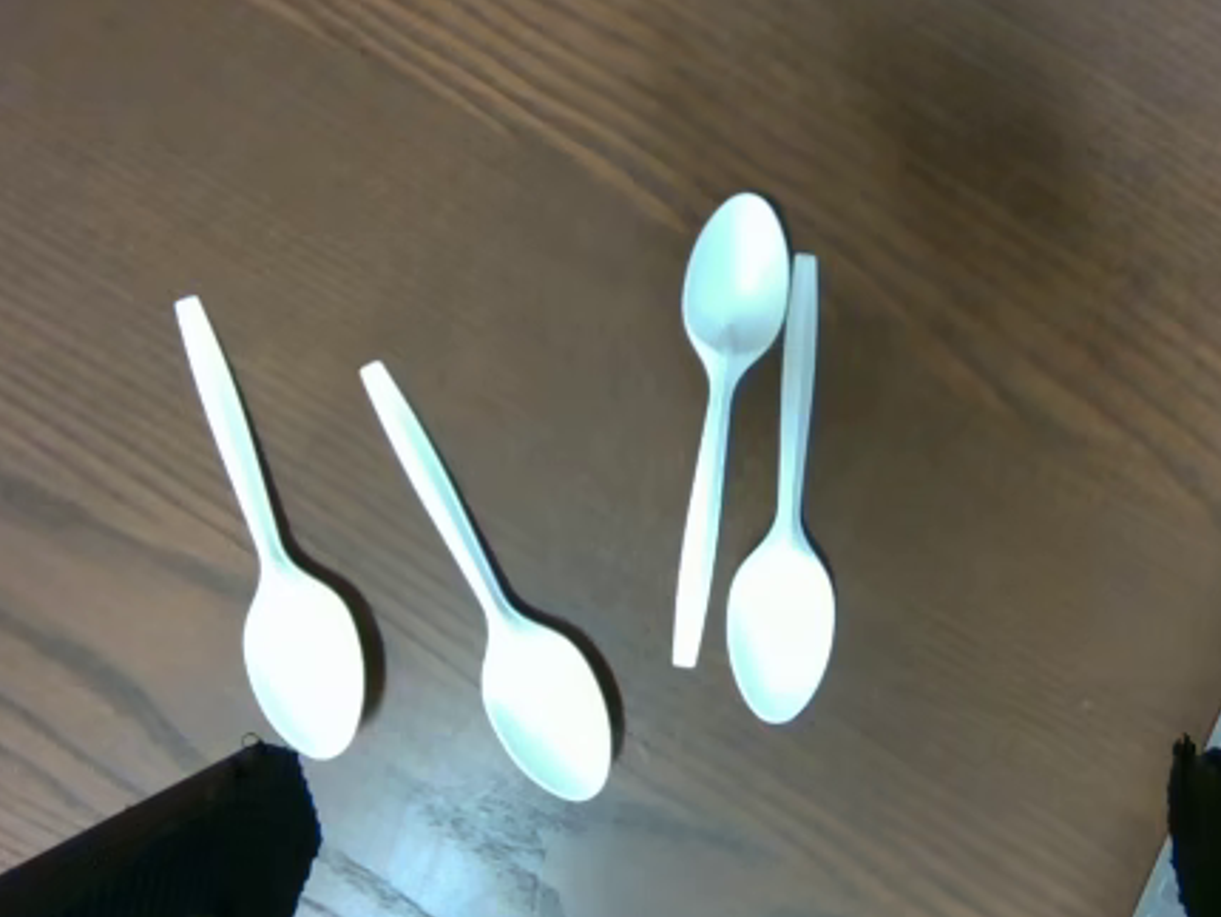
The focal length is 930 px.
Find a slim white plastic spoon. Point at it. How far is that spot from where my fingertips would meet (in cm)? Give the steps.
Where the fingertips would meet: pixel (721, 799), depth ~ 9.5 cm
Slim white plastic spoon: pixel (734, 302), depth ~ 33.0 cm
Ahead = object depth - fingertip depth = 33.0 - 9.5 = 23.5 cm
Right of the fingertips ~ 0.2 cm
Down from the fingertips ~ -9.5 cm
Straight-line distance = sqrt(ahead**2 + right**2 + down**2) = sqrt(23.5**2 + 0.2**2 + (-9.5)**2) = 25.3 cm
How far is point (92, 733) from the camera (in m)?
0.309
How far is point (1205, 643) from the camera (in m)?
0.342
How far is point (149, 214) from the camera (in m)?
0.328
